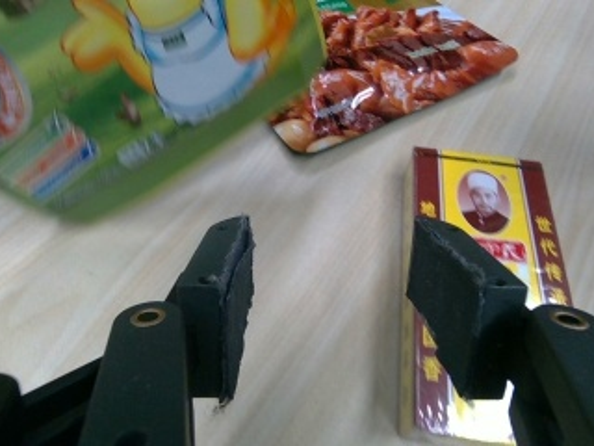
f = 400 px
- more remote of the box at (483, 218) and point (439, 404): box at (483, 218)
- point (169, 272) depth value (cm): 17.6
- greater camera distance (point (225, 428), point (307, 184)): point (307, 184)
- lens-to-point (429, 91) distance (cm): 23.1
